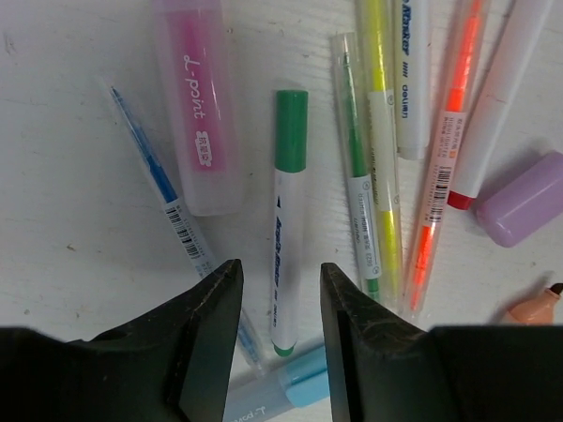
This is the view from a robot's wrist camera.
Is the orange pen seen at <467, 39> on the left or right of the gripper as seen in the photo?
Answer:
right
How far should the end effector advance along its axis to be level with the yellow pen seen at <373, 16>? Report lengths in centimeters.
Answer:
6.2 cm
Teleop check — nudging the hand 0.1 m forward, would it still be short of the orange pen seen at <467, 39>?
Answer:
no
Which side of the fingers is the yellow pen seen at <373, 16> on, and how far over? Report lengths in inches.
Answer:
right 1.3 in
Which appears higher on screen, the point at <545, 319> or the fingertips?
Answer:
the fingertips
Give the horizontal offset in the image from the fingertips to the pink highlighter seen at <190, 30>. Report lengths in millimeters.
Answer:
left 29 mm
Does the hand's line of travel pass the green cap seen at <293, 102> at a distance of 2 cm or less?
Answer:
no
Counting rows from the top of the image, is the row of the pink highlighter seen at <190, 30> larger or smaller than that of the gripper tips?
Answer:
smaller
